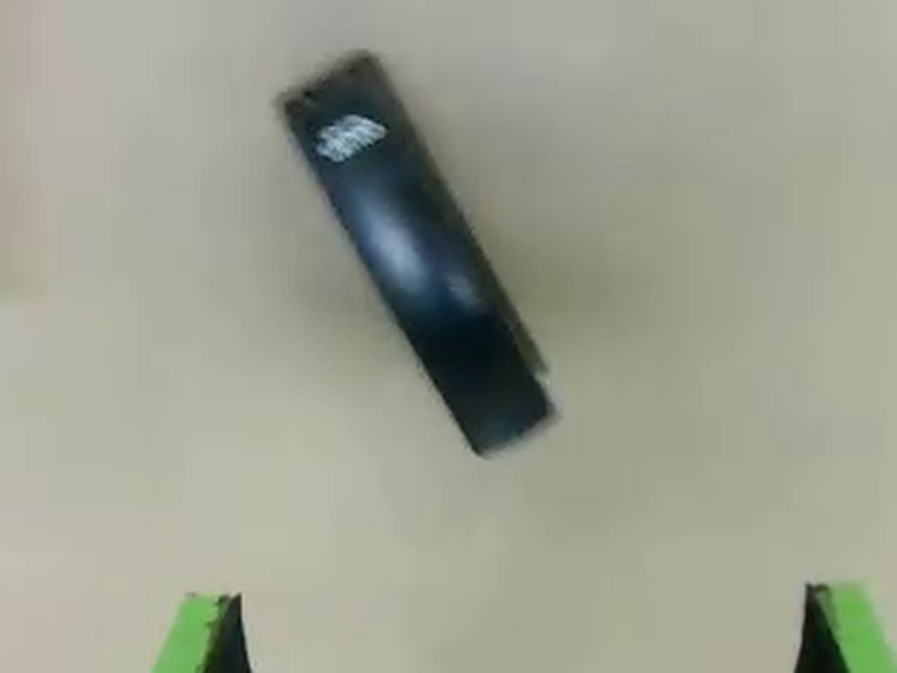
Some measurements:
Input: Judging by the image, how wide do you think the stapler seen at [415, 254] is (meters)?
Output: 0.03
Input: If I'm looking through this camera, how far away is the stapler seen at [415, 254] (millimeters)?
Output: 274
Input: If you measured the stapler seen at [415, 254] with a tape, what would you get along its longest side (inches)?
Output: 4
